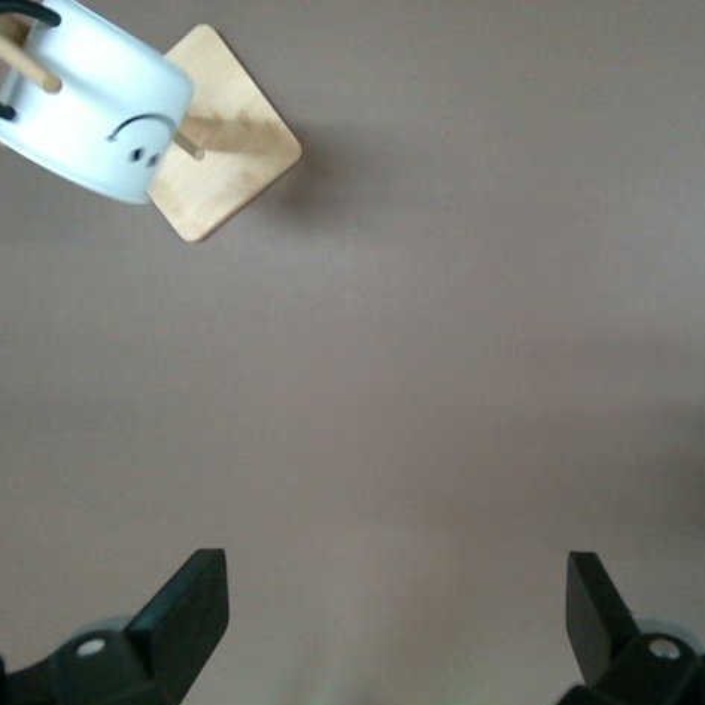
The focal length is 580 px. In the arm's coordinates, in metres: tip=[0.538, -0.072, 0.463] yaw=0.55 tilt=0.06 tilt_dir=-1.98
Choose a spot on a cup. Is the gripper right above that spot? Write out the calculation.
Cup: pixel (93, 106)
Where the gripper would land: (446, 367)
Gap right in the picture ≈ -0.178 m
Gap up in the picture ≈ 0.184 m
Picture right, in the arm's axes = (cos(yaw), sin(yaw)) = (cos(0.55), sin(0.55)) = (0.853, 0.523)
Picture up, in the arm's axes = (-sin(yaw), cos(yaw)) = (-0.523, 0.853)
Move = gap right · picture right + gap up · picture up = -0.178 · (0.853, 0.523) + 0.184 · (-0.523, 0.853) = (-0.248, 0.064) m
Goal = tip + move = (0.538, -0.072) + (-0.248, 0.064) = (0.290, -0.008) m
Length of the move = √((-0.248)² + 0.064²) = 0.256 m
Lined up (within 0.02 m)? 0.256 ≥ 0.02, so no
